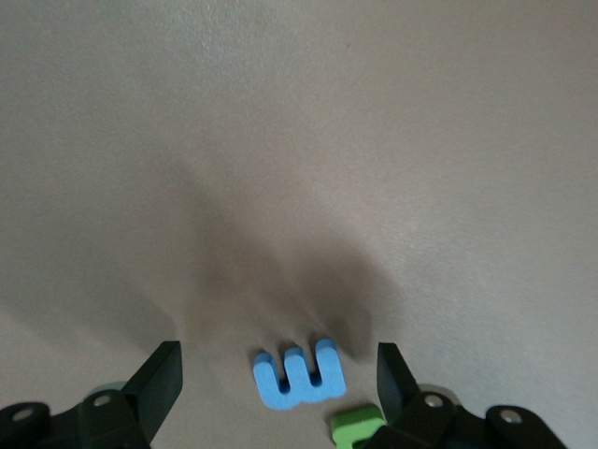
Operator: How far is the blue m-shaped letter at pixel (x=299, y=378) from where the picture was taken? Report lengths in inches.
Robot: 6.0 inches
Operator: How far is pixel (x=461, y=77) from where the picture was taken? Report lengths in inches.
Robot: 5.3 inches
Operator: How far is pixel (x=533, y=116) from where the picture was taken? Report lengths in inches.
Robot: 5.5 inches
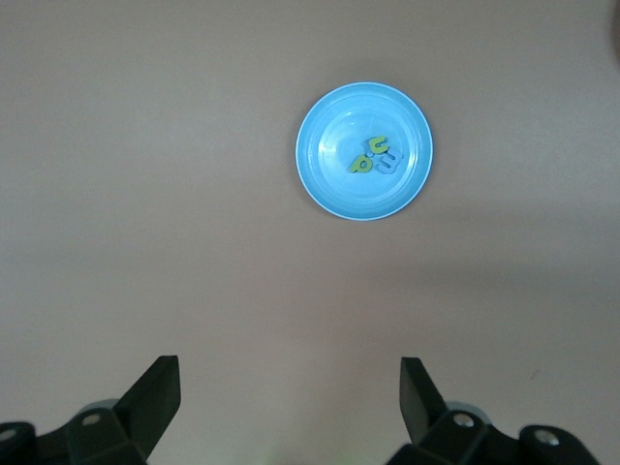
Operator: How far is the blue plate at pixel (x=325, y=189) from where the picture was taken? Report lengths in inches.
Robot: 22.8 inches
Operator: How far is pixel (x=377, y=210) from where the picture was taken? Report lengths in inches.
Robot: 22.6 inches
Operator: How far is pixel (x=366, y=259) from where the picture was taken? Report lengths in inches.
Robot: 23.8 inches
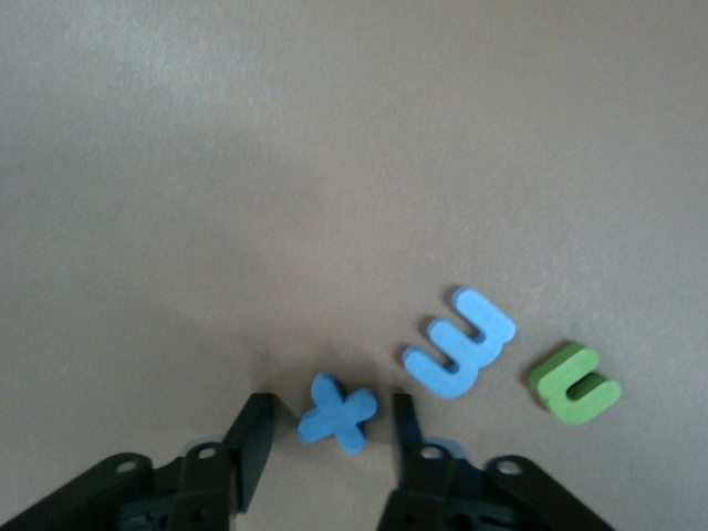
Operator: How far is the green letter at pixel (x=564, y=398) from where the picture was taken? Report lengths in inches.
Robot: 5.9 inches
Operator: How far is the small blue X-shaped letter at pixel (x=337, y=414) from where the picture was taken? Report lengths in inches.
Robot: 5.8 inches
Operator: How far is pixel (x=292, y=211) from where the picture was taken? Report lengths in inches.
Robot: 5.8 inches
